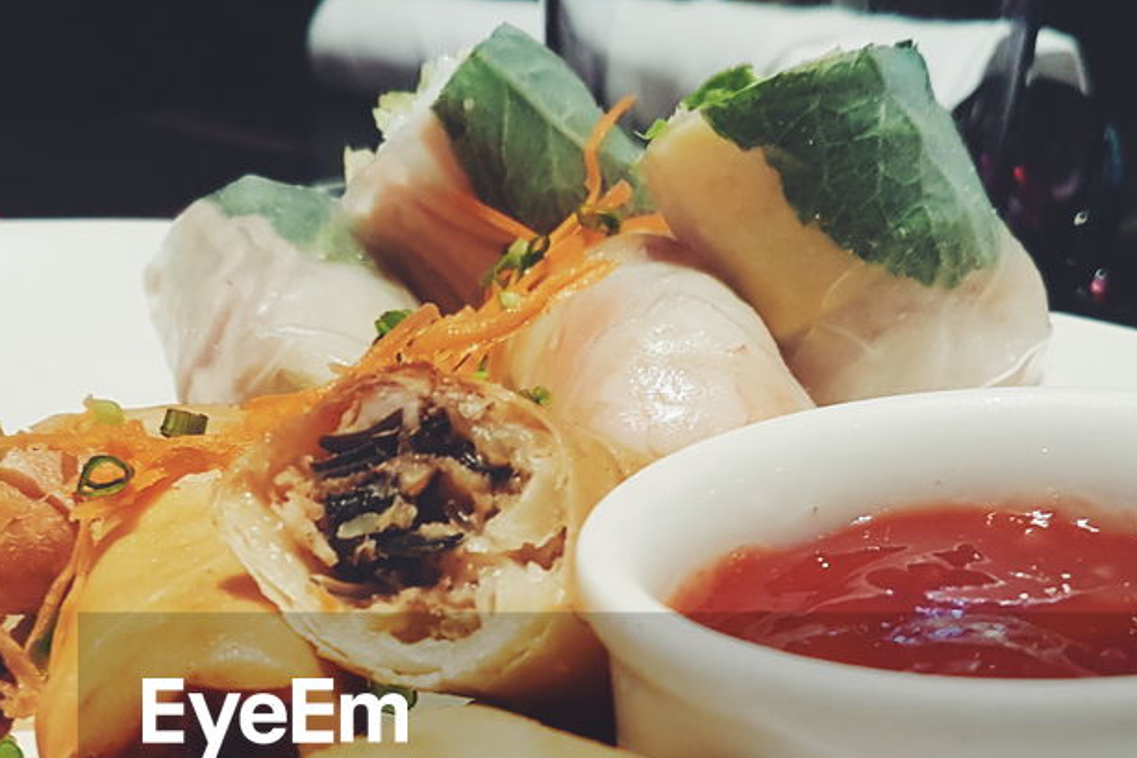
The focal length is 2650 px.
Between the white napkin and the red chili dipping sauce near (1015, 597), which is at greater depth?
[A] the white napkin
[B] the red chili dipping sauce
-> A
